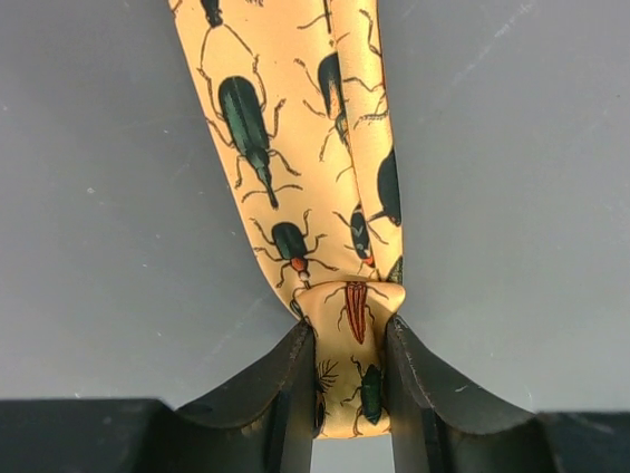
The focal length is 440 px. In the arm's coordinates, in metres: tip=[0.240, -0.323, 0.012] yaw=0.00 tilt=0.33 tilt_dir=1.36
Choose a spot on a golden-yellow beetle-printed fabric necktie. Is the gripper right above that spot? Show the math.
Golden-yellow beetle-printed fabric necktie: at (288, 73)
Going straight down, the gripper lands at: (351, 324)
Error right in the image ≈ -0.015 m
Error up in the image ≈ 0.080 m
Image right, in the arm's axes = (cos(yaw), sin(yaw)) = (cos(0.00), sin(0.00)) = (1.000, 0.000)
Image up, in the arm's axes = (-sin(yaw), cos(yaw)) = (0.000, 1.000)
Move = error right * image right + error up * image up = -0.015 * (1.000, 0.000) + 0.080 * (0.000, 1.000) = (-0.015, 0.080) m
Goal = tip + move = (0.240, -0.323) + (-0.015, 0.080) = (0.225, -0.243) m
Length of the move = sqrt((-0.015)^2 + 0.080^2) = 0.081 m
Lined up (within 0.02 m)? 0.081 >= 0.02, so no
